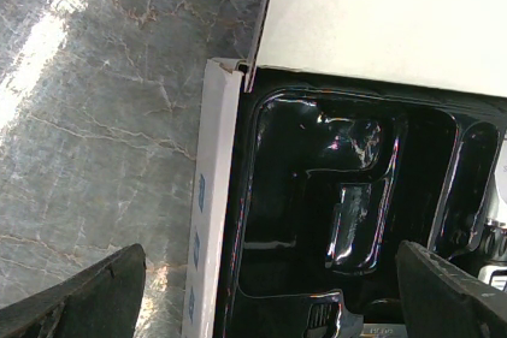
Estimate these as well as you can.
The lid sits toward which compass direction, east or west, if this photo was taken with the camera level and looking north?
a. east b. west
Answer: a
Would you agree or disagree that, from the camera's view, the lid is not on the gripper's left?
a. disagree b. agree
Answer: b
